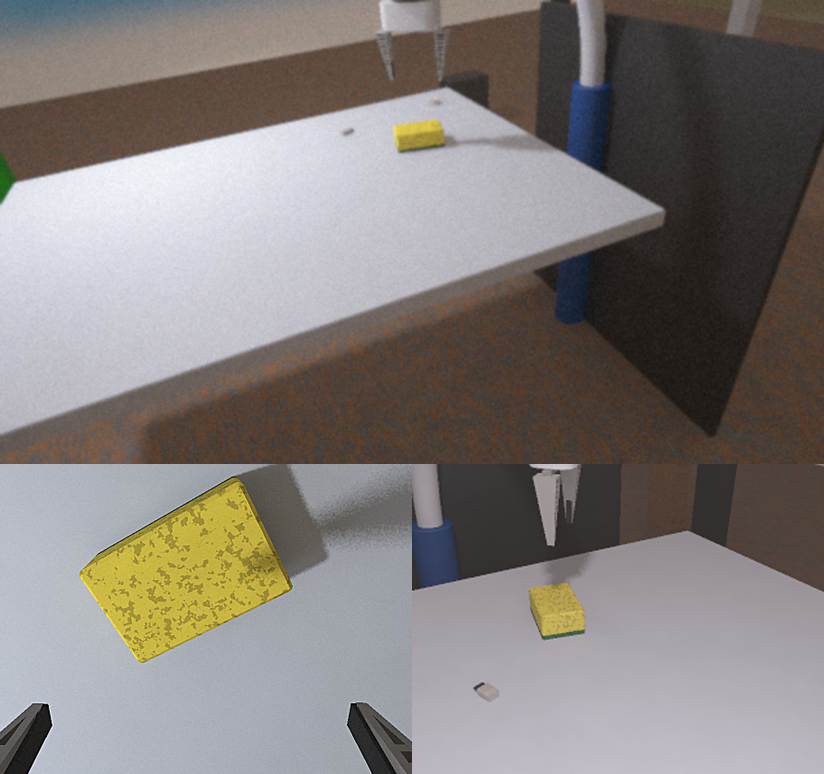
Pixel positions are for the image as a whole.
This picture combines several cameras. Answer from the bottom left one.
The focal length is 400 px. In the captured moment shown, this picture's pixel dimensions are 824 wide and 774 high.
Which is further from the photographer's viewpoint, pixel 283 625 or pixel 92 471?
pixel 283 625

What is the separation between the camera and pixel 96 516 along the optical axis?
234 millimetres

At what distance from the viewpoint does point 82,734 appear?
299mm

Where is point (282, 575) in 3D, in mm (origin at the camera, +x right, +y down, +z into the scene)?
(40, -23, 208)

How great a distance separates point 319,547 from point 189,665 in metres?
0.115

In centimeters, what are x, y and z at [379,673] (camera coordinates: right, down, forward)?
(11.9, 3.7, 27.8)

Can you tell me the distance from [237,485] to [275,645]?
4.59 inches

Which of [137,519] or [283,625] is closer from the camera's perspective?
[137,519]

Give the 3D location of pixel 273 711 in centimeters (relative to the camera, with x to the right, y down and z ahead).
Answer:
(4.9, 6.7, 29.1)

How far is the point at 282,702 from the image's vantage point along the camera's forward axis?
287 mm

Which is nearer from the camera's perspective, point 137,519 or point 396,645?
point 137,519

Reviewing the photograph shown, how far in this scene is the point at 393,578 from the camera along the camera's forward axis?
9.84 inches

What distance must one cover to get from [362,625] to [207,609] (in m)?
0.111

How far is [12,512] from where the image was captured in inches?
9.19

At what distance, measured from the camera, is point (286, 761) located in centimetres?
30.9

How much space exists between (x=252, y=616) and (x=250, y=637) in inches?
0.59

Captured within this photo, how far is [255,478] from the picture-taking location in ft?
0.741

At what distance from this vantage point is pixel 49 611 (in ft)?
0.850

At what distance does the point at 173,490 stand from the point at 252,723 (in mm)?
172

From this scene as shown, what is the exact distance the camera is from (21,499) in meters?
0.230

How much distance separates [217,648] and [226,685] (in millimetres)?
30
